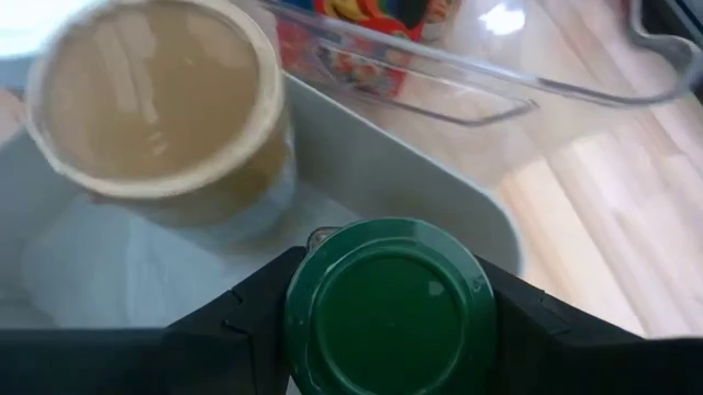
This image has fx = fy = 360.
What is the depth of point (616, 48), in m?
0.259
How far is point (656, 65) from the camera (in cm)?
25.7
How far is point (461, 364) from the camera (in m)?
0.071
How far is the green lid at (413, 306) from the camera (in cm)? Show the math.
Physical size ≈ 4.3 cm
Opposite edges: (286, 306), (493, 306)
Size in pixels = 493 − 286 = 207 px
Distance = focal length × physical size / size in pixels = 360 × 4.3 / 207 = 7.5 cm
